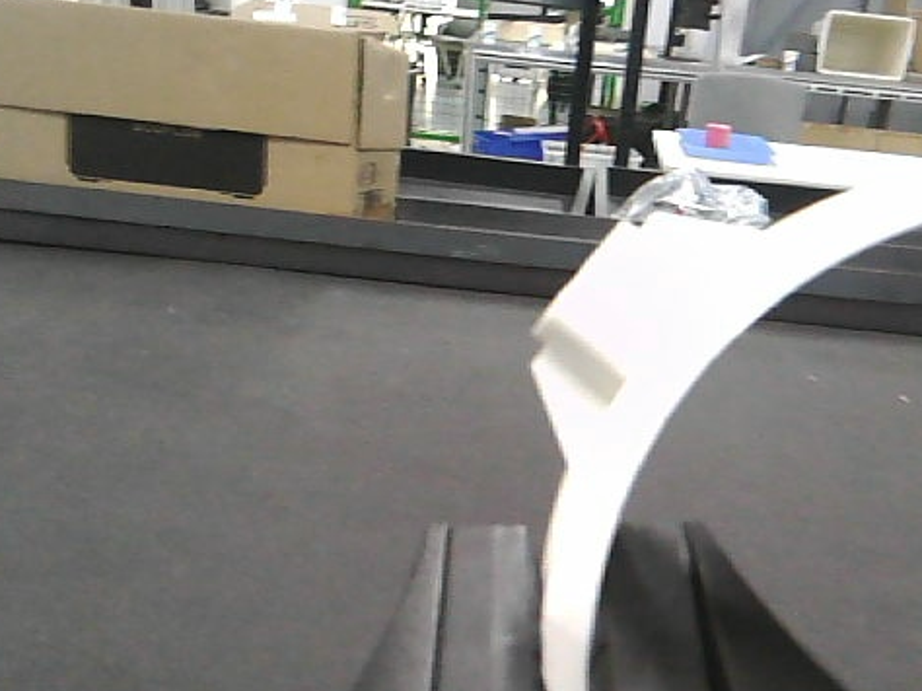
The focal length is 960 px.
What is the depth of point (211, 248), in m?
1.166
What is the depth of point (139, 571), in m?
0.592
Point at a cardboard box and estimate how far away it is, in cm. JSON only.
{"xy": [146, 102], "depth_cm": 113.2}
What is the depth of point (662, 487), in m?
0.761
